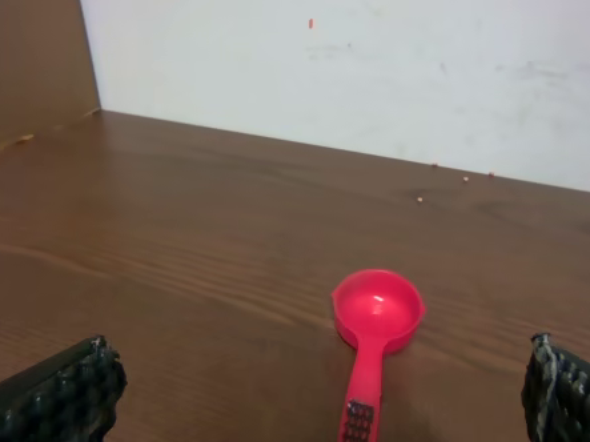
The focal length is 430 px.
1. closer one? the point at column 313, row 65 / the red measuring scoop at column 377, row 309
the red measuring scoop at column 377, row 309
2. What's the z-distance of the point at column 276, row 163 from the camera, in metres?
approximately 0.581 m
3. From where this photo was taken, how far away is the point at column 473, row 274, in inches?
approximately 15.3 in
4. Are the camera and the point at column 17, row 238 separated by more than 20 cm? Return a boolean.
true
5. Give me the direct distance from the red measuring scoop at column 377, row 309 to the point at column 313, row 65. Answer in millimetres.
approximately 383 mm
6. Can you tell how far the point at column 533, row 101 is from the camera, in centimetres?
approximately 51.4 cm
